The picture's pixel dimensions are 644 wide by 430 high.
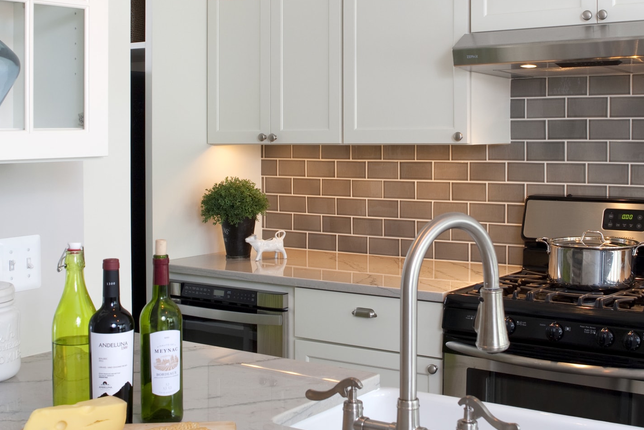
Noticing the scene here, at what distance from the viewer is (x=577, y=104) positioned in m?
3.23

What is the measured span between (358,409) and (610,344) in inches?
54.3

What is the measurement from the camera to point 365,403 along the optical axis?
5.79 feet

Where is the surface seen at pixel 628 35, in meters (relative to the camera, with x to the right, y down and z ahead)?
(0.99, -0.57, 2.69)

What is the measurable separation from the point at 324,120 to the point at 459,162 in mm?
582

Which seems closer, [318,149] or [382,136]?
[382,136]

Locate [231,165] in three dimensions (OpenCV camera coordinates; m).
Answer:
(-0.41, -0.23, 4.02)

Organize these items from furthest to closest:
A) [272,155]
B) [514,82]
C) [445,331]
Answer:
1. [272,155]
2. [514,82]
3. [445,331]

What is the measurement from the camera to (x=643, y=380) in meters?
2.46

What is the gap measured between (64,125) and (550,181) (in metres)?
2.10

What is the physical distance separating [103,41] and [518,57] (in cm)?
156

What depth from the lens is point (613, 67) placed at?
2968 millimetres

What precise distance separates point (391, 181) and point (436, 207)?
0.24 m

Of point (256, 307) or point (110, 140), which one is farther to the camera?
point (256, 307)

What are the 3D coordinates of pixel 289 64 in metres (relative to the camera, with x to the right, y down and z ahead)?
(-0.14, -0.63, 3.60)

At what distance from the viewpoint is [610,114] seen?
3159mm

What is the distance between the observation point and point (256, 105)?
12.2 ft

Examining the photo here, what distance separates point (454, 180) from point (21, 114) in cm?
218

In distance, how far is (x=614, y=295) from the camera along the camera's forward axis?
272cm

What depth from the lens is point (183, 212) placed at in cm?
379

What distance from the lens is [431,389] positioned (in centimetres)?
291

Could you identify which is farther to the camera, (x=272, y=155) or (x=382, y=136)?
(x=272, y=155)

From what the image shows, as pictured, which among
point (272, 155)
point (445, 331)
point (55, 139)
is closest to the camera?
point (55, 139)
